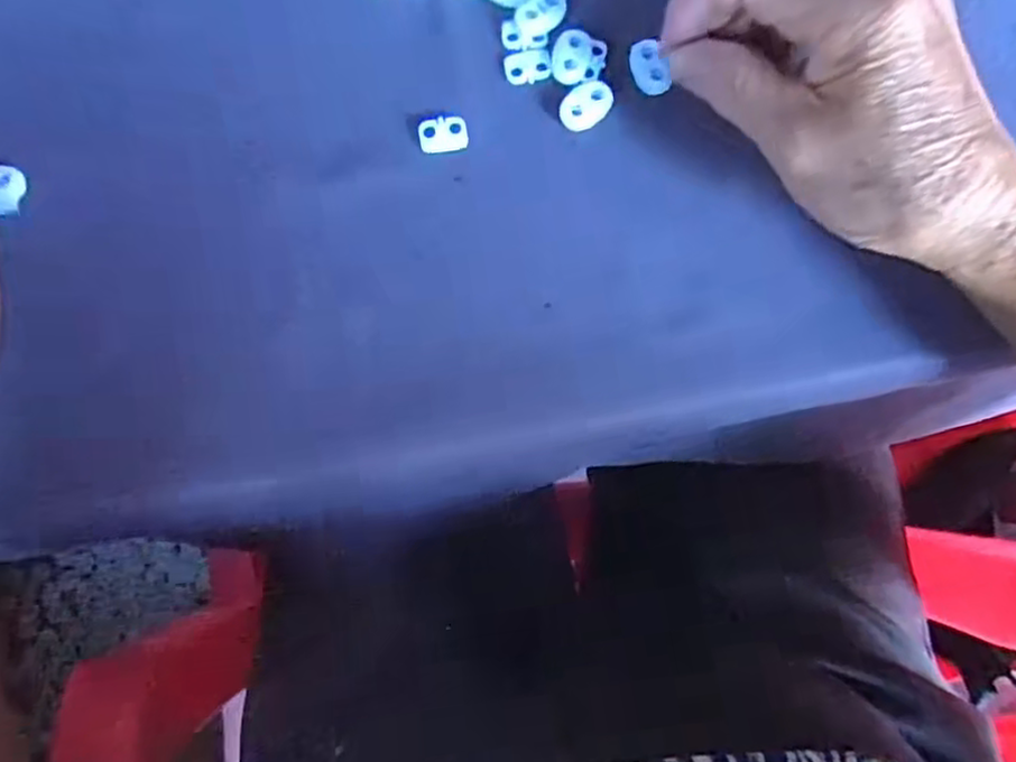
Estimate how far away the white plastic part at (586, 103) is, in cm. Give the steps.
Edges: (606, 84), (564, 126)
Real size ~ 2.4 cm
Size in the image = sqrt((606 - 564)**2 + (126 - 84)**2) = 59 px
Focal length ~ 750 px
Distance from the camera = focal length * real size / size in the image = 750 * 2.4 / 59 = 30.5 cm
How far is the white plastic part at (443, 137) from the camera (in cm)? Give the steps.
Edges: (417, 134), (468, 134)
Real size ~ 2.0 cm
Size in the image = 468 - 417 = 51 px
Distance from the camera = focal length * real size / size in the image = 750 * 2.0 / 51 = 29.4 cm
